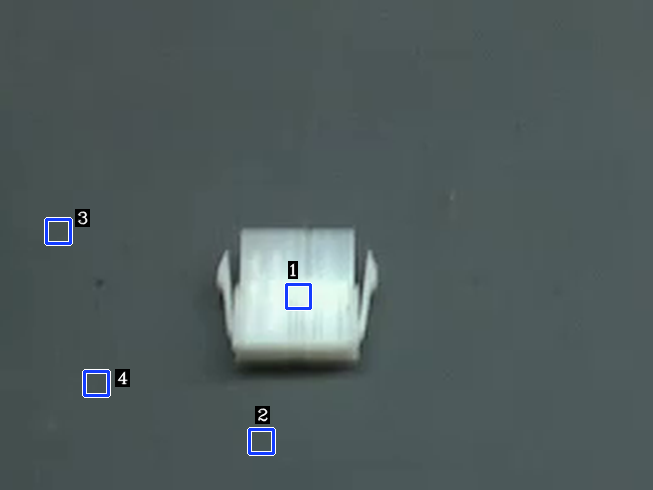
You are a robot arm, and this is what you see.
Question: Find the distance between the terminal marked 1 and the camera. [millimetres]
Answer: 298 mm

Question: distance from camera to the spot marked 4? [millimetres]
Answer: 305 mm

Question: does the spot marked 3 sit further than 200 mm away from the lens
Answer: yes

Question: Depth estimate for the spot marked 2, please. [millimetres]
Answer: 300 mm

